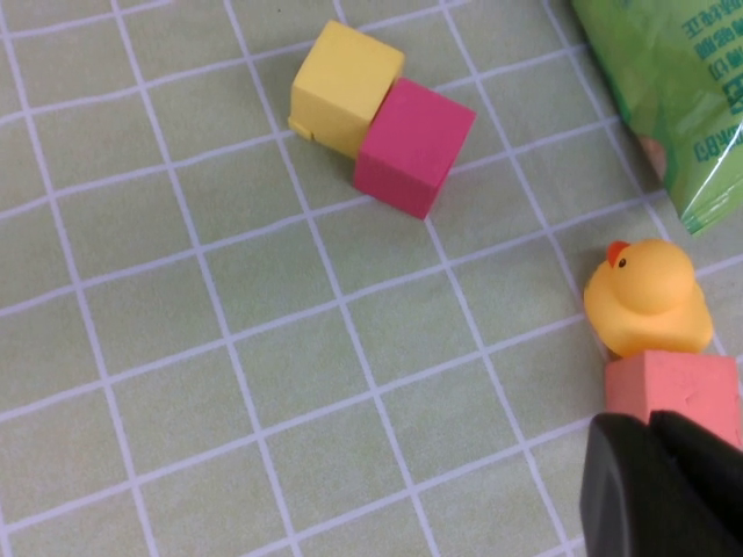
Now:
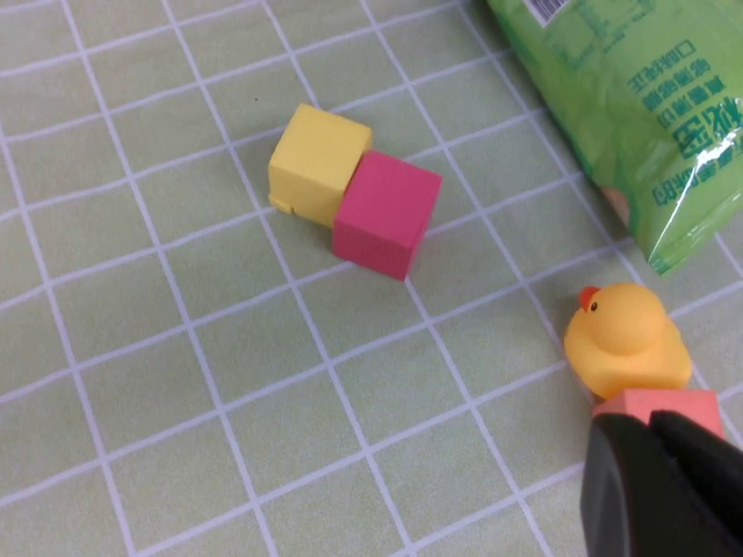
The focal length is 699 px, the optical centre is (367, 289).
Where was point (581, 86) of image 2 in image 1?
[629, 24]
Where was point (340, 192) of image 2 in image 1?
[367, 121]
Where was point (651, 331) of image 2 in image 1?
[679, 293]
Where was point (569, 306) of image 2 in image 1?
[592, 259]
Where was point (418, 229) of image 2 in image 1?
[446, 167]
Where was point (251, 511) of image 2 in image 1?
[255, 442]
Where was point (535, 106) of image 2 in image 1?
[577, 41]
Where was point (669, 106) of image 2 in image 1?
[723, 56]
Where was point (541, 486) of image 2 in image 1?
[547, 439]
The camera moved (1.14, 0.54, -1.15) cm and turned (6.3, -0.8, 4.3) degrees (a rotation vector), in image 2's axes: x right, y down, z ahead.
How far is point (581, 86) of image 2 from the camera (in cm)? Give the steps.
Same point in image 1: (629, 24)
Lens distortion: small
Without the rotation = (629, 24) rotated by (-6.3, 0.8, -4.3) degrees = (613, 89)
Parallax in x = 613 - 581 = 32 px
Pixels from centre = 613 - 367 = 246 px
Depth = (focal length * move right - pixels from centre * move ahead) / parallax = (699 * 1.14 - 246 * (-1.15)) / 32 = (796.86 - (-282.9)) / 32 = 1079.76 / 32 = 33.7 cm
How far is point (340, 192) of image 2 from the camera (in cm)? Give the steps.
Same point in image 1: (367, 121)
Lens distortion: small
Without the rotation = (367, 121) rotated by (-6.3, 0.8, -4.3) degrees = (367, 201)
Parallax in x = 367 - 340 = 27 px
Pixels from centre = 367 - 367 = 0 px
Depth = (focal length * move right - pixels from centre * move ahead) / parallax = (699 * 1.14 - 0 * (-1.15)) / 27 = (796.86 - 0) / 27 = 796.86 / 27 = 29.5 cm
